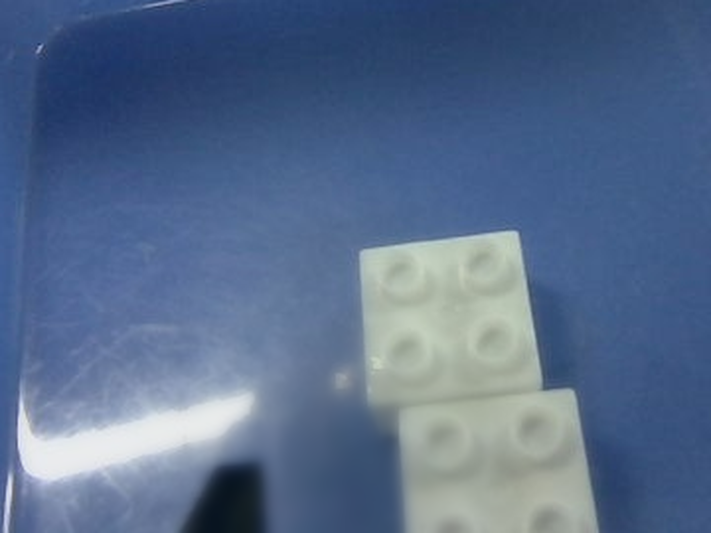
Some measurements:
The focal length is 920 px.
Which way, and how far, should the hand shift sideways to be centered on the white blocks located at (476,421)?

0.4 inches to the left.

